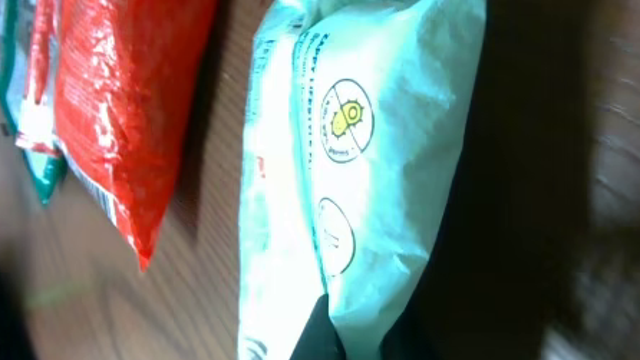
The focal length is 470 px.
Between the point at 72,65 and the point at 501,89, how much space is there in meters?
0.141

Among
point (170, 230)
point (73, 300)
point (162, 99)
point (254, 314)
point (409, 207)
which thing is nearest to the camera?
point (409, 207)

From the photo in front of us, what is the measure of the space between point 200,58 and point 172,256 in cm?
8.7

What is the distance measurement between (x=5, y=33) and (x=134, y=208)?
0.652 feet

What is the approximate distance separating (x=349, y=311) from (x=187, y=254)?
12.9 centimetres

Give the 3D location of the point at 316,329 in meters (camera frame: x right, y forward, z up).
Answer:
(0.000, 0.078, -0.025)

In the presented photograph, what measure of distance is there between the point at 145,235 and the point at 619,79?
0.160 m

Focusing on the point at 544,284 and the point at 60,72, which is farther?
the point at 60,72

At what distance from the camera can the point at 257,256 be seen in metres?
0.116

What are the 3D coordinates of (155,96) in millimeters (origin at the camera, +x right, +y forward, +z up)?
(-54, 158, 28)

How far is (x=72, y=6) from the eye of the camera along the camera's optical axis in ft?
0.514

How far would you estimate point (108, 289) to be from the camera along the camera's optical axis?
0.258m

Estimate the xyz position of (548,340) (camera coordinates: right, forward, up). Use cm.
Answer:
(4.7, 9.3, -3.3)

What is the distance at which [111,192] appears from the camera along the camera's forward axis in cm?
17.0

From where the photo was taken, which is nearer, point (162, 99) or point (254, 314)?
point (254, 314)

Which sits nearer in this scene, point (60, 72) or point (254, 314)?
point (254, 314)

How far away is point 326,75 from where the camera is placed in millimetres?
84

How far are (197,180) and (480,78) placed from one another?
0.394 ft

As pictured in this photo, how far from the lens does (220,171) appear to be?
0.171 metres

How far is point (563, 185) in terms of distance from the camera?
0.286ft

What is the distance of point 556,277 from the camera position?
9.0cm

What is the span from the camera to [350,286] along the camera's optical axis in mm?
81

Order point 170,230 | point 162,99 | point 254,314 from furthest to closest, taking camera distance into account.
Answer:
point 170,230
point 162,99
point 254,314
